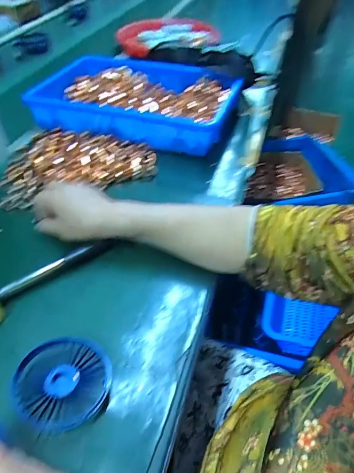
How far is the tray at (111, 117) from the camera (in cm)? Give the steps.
Edge pixels: (23, 94), (225, 126)
Actual size ≈ 40.1 cm
Apparent size = sqrt((225 - 23)^2 + (126 - 94)^2) = 205 px
Focal length ≈ 330 px
Distance = focal length * actual size / apparent size = 330 * 40.1 / 205 = 64.6 cm
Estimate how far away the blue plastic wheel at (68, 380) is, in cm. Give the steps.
Edge pixels: (12, 385), (111, 385)
Actual size ≈ 9.3 cm
Apparent size = 111 - 12 = 99 px
Distance = focal length * actual size / apparent size = 330 * 9.3 / 99 = 31.0 cm
